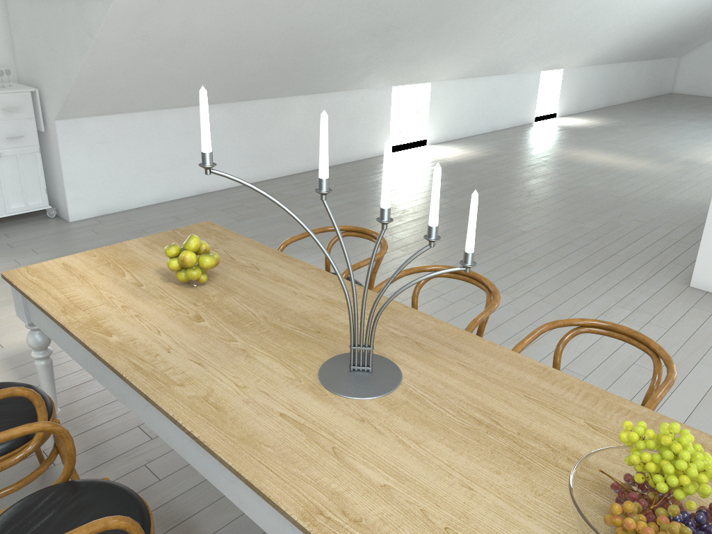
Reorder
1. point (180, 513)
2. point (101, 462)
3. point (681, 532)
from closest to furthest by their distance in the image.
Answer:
point (681, 532), point (180, 513), point (101, 462)

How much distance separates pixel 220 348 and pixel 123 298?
1.86ft

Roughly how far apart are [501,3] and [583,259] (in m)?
3.50

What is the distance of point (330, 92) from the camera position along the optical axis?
742 cm

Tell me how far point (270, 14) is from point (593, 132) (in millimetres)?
7214

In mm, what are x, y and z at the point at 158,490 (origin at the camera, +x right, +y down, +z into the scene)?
(-814, 995, 2535)

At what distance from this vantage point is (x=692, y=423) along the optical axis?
3053 millimetres

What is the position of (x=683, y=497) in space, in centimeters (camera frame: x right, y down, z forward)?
(66, 50, 125)

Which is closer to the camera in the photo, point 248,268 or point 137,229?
point 248,268

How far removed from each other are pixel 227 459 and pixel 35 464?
1577 millimetres

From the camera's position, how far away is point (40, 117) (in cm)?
531

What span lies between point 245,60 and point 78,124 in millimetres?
1567

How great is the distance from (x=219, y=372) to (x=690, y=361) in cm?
292

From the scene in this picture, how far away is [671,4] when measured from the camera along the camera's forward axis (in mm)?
10364

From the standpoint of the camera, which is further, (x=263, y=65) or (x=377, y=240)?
(x=263, y=65)

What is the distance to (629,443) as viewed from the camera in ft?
4.46

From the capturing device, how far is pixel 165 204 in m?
6.12

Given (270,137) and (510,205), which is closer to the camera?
(510,205)

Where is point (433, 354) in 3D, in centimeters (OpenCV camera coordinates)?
(26, 36, 206)

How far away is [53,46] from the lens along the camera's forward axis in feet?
16.0

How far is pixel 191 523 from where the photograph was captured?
2.38 m

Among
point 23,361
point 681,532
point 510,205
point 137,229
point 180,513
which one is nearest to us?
point 681,532

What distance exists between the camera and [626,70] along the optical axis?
44.8 ft
